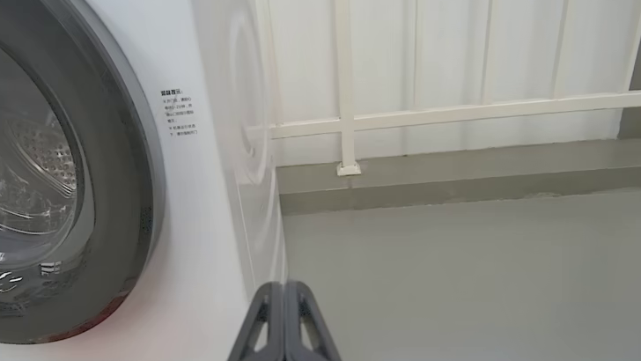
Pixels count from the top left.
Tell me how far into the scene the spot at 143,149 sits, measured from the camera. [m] Around 0.426 meters.
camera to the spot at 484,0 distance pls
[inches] It's roughly 56.7 inches from the lens.
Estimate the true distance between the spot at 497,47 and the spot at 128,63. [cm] ~128.5 centimeters
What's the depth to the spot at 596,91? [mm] The spot at 596,91 sits about 1566 millimeters away.
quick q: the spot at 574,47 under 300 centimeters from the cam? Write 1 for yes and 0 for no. 1
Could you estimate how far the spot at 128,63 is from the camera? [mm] About 440 millimeters.
